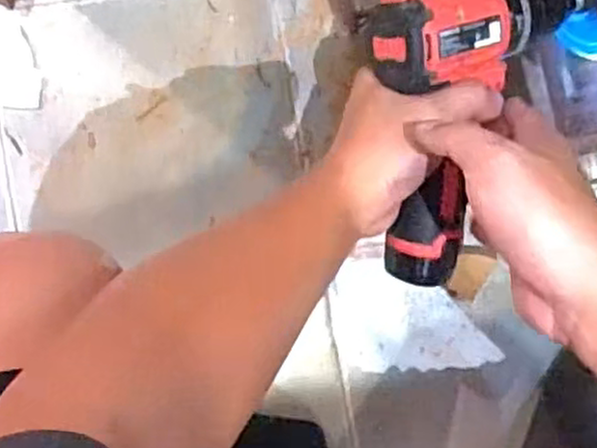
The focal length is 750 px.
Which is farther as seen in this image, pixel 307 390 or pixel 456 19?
pixel 307 390

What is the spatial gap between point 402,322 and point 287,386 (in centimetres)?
13.9

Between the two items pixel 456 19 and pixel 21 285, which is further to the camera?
pixel 456 19

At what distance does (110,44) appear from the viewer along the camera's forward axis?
0.760 meters

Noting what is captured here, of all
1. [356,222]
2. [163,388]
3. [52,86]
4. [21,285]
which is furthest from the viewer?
[52,86]

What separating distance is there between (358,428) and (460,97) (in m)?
0.428

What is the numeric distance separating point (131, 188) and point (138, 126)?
0.067m

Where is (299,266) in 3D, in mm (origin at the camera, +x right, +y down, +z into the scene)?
(1, 24, 418)

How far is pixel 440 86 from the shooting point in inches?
18.41

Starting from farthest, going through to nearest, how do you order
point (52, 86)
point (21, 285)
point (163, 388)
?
point (52, 86) > point (21, 285) > point (163, 388)

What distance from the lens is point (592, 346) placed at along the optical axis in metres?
0.348

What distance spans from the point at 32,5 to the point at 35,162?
0.536 feet

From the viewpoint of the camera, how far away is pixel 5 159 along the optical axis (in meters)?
0.740

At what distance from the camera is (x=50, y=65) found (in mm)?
747

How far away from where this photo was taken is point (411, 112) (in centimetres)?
46.1

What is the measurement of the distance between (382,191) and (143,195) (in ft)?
1.195

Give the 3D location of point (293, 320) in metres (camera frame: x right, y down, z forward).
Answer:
(-0.003, 0.053, 0.409)

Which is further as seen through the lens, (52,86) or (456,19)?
(52,86)

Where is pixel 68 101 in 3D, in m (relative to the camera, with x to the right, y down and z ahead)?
(-0.237, -0.126, 0.750)

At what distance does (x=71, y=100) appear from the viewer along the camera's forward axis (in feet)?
2.465

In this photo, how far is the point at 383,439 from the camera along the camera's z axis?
30.85 inches

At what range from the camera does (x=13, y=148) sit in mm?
741

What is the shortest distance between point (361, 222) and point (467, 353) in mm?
401
